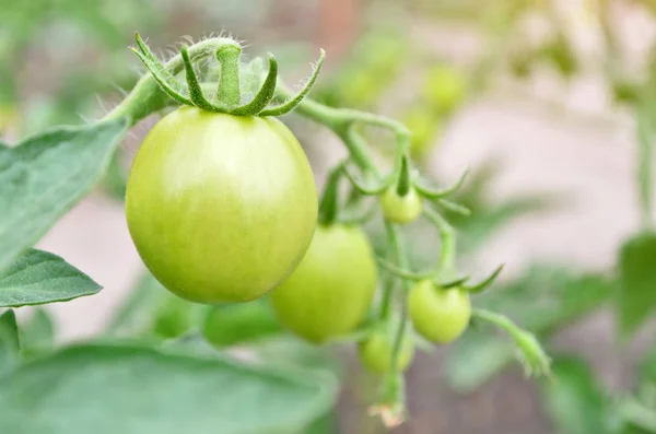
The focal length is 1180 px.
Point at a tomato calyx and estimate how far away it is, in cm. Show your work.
Location: (226, 80)
Opposite edges: (130, 47), (305, 95)
Size in the image = √((305 − 130)² + (95 − 47)²) = 181 px
Actual size ≈ 4.3 cm
Distance = focal length × actual size ÷ size in the image = 1180 × 4.3 ÷ 181 = 28.0 cm
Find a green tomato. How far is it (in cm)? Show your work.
Location: (220, 203)
Opposite edges: (185, 107), (255, 297)
Size in the image = √((255 − 185)² + (297 − 107)²) = 202 px
Actual size ≈ 4.8 cm
Distance = focal length × actual size ÷ size in the image = 1180 × 4.8 ÷ 202 = 28.0 cm
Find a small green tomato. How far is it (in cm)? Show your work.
Location: (328, 284)
Opposite edges: (300, 335), (361, 230)
Size in the image = √((361 − 300)² + (335 − 230)²) = 121 px
Actual size ≈ 3.8 cm
Distance = focal length × actual size ÷ size in the image = 1180 × 3.8 ÷ 121 = 37.1 cm
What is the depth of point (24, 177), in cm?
24.4
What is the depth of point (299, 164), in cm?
28.3
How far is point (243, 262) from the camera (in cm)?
28.0
